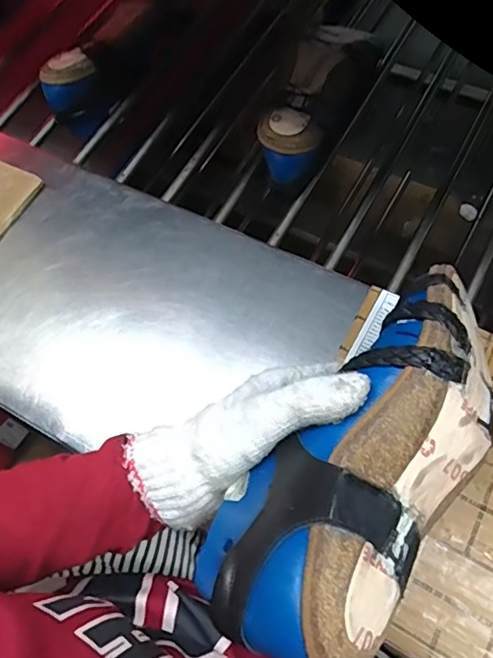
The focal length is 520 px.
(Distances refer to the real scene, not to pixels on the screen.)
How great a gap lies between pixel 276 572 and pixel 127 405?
0.773 feet

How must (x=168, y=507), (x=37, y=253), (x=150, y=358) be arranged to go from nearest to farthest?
(x=168, y=507) → (x=150, y=358) → (x=37, y=253)

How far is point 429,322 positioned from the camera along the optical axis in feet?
0.885

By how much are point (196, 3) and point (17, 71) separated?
314mm

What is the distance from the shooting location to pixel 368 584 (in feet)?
0.705

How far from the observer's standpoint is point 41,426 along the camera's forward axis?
16.91 inches

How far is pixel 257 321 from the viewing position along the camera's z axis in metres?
0.441

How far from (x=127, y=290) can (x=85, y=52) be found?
0.310 m

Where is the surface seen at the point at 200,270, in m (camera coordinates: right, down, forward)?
(-0.041, -0.053, 0.472)

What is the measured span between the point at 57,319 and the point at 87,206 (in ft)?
0.416

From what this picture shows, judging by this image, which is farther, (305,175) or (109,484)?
(305,175)

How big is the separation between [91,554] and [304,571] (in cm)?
16.3

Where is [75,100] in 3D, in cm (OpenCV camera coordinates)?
(-19.7, -26.4, 60.2)

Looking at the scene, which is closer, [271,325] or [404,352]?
[404,352]

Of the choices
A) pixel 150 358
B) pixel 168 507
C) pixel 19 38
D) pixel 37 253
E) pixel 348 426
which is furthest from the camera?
pixel 19 38

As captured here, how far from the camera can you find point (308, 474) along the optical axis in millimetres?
248

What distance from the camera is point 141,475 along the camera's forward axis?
0.951 ft

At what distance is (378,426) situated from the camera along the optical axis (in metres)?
0.253

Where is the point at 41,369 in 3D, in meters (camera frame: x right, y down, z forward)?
(-0.174, 0.034, 0.442)

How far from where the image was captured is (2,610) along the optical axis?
0.204 m

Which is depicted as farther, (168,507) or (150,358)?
(150,358)

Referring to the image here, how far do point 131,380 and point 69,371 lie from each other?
0.181ft

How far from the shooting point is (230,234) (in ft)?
1.607
